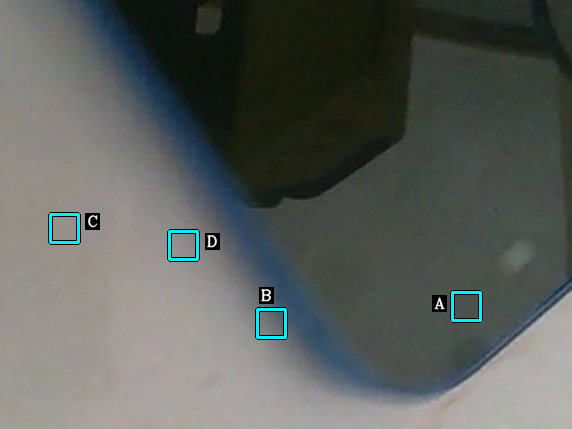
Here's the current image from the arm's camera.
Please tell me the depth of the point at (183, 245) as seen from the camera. 11.2 cm
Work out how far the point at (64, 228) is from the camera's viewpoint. 10.7 cm
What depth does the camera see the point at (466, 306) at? 11.3 cm
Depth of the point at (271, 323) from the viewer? 11.4 cm
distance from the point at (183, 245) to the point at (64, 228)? 1.6 cm
